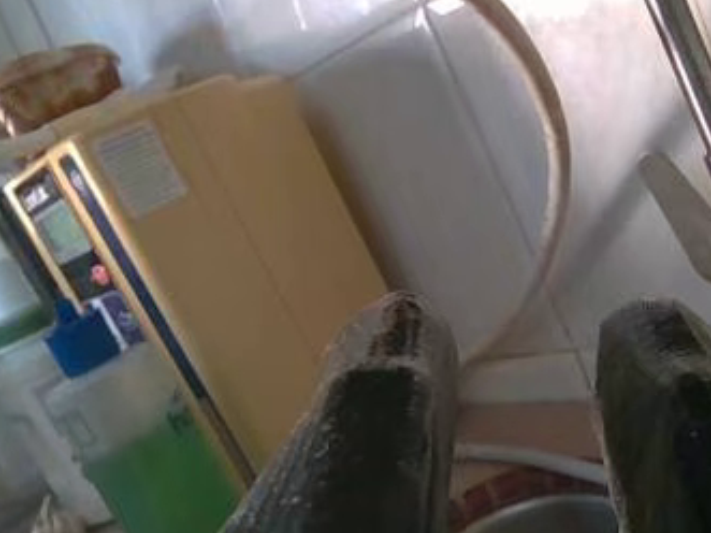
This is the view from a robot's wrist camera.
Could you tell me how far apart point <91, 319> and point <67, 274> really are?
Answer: Roughly 6 inches in a straight line.
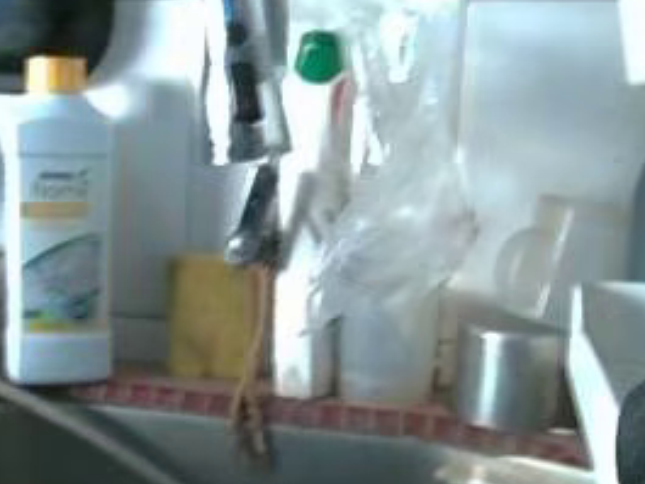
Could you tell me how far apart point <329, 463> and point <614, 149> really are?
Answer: Roughly 11 inches in a straight line.
